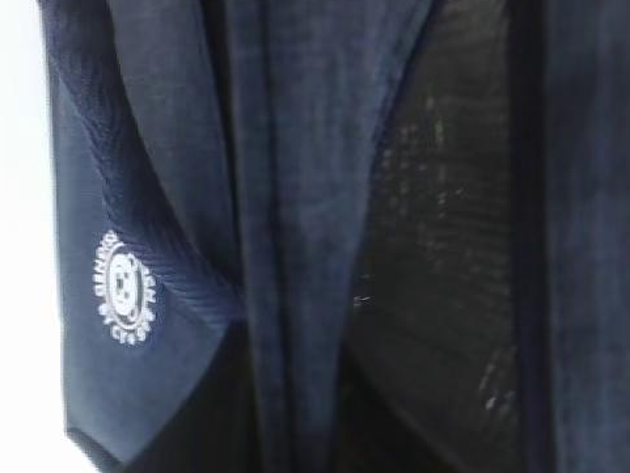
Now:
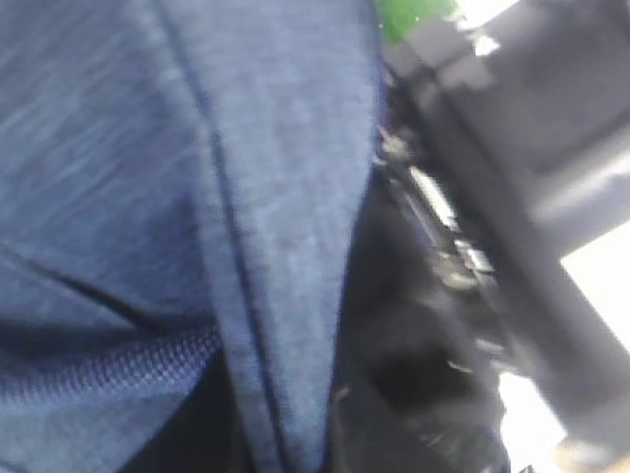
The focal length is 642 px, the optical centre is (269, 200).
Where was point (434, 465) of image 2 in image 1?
on the gripper
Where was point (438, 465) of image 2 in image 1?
on the gripper
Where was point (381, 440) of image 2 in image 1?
on the gripper
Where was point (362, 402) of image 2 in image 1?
on the gripper
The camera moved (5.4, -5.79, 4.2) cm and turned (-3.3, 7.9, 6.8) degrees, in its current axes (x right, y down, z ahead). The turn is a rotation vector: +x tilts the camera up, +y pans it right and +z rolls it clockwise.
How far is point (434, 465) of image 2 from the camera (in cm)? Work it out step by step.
Same point in image 1: it moves with the camera, so can't triangulate
Estimated depth ≈ 7.5 cm
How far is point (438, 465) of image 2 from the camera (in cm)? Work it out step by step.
Same point in image 1: it moves with the camera, so can't triangulate
Estimated depth ≈ 7.5 cm
